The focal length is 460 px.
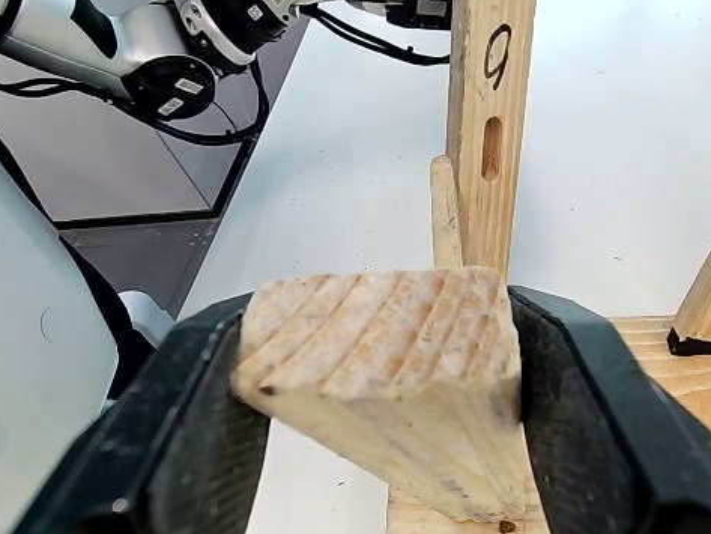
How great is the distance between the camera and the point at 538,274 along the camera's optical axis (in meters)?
0.36

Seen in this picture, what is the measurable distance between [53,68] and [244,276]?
205 mm

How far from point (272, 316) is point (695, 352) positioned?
297 millimetres

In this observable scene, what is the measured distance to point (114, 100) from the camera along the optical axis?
0.38 metres

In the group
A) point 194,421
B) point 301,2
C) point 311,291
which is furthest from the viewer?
point 301,2

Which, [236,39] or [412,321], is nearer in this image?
[412,321]

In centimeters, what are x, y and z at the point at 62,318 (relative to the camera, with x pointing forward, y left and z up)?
(29.5, 18.0, -3.2)

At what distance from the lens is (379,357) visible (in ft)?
0.24

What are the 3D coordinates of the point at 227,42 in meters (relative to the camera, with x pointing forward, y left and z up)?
(0.366, 0.097, 0.172)

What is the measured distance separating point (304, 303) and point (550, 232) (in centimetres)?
36.4

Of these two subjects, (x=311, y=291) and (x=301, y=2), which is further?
(x=301, y=2)

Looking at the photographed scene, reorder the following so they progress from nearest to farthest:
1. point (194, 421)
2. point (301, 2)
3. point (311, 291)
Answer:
point (194, 421)
point (311, 291)
point (301, 2)

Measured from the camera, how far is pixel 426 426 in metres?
0.08

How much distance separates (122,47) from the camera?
357 millimetres

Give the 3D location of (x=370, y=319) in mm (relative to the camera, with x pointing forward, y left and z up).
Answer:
(78, -3, -9)

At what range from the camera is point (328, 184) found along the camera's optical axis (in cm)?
51.1

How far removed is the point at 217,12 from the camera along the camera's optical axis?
0.36m

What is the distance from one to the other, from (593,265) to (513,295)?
1.023 feet

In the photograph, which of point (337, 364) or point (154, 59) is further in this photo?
point (154, 59)

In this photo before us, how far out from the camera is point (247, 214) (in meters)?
0.50

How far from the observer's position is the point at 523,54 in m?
0.19

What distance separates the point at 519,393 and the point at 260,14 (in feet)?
1.18

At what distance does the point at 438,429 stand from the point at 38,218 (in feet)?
1.01
